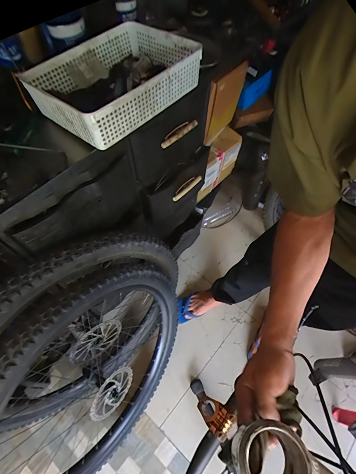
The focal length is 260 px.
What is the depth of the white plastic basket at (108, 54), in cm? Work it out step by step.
Edge pixels: (47, 118), (199, 42)
True span ≈ 39.3 cm
Span in the image = √((199 − 47)² + (118 − 42)²) = 170 px
Distance = focal length × true span ÷ span in the image = 260 × 39.3 ÷ 170 = 60.1 cm
